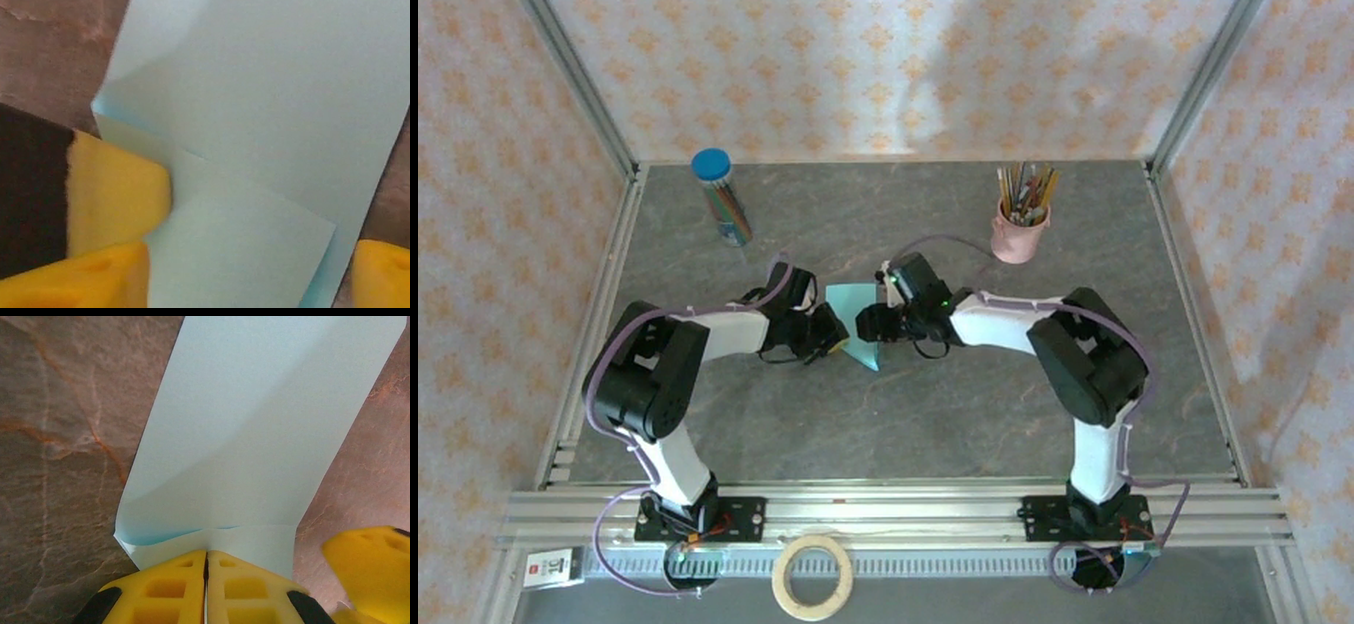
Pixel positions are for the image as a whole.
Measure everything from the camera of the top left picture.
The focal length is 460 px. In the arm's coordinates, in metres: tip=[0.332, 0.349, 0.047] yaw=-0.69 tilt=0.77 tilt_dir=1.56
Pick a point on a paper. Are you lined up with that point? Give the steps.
Paper: pixel (317, 12)
Where the gripper would land if it went straight down: (309, 238)
Gap right in the picture ≈ 0.004 m
Gap up in the picture ≈ 0.058 m
Picture right, in the arm's axes = (cos(yaw), sin(yaw)) = (cos(-0.69), sin(-0.69)) = (0.771, -0.637)
Picture up, in the arm's axes = (-sin(yaw), cos(yaw)) = (0.637, 0.771)
Move = gap right × picture right + gap up × picture up = 0.004 × (0.771, -0.637) + 0.058 × (0.637, 0.771) = (0.040, 0.042) m
New position = tip + move = (0.332, 0.349) + (0.040, 0.042) = (0.372, 0.391) m
Length of the move = √(0.040² + 0.042²) = 0.058 m
Lined up (within 0.02 m)? 0.058 ≥ 0.02, so no
